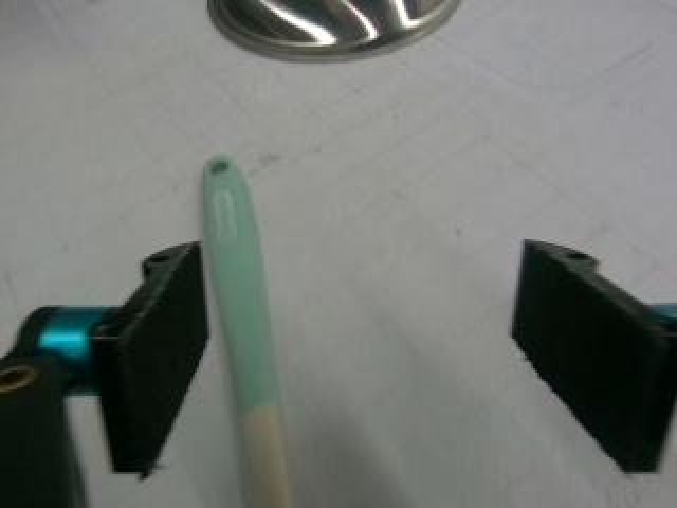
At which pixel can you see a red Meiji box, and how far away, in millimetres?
There isn't a red Meiji box in this view.
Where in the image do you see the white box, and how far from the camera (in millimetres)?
I can't see the white box here.
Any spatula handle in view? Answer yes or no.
yes
